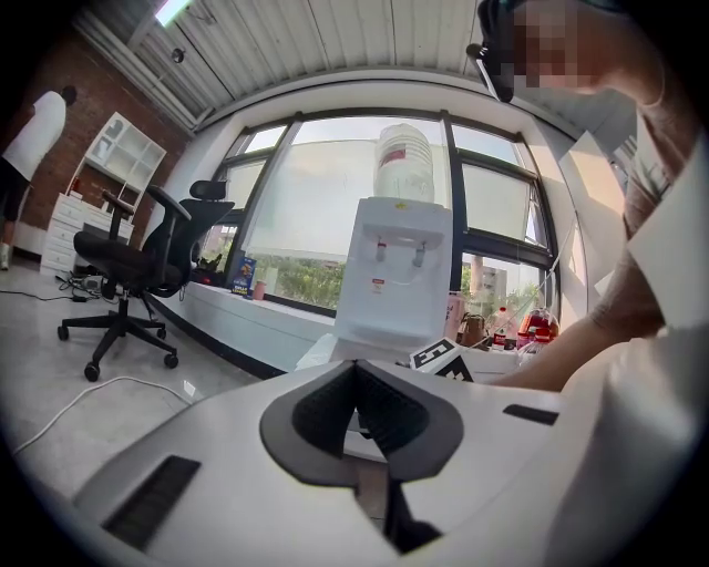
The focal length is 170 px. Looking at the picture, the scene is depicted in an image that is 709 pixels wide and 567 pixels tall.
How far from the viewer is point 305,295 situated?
3.914 feet

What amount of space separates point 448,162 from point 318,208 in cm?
112.7

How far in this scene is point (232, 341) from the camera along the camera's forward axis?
818 millimetres

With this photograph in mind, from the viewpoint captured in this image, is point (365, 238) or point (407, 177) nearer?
point (365, 238)

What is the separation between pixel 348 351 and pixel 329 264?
81.9cm

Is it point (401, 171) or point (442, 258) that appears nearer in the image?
point (442, 258)

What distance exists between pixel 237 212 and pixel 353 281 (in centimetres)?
154.1

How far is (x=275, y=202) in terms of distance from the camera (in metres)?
1.357

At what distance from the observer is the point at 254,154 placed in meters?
1.497

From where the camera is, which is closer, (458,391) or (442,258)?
(458,391)

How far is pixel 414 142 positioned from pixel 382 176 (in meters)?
0.226

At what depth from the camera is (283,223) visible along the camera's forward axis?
130.4 cm

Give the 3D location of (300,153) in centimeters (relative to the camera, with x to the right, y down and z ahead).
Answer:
(-52.6, -130.0, 142.2)

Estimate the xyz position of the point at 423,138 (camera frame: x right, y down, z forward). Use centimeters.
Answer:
(31.7, -63.7, 58.3)

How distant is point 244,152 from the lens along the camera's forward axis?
164.6 cm

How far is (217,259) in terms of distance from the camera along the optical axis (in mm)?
1327

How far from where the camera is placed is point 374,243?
1.600ft
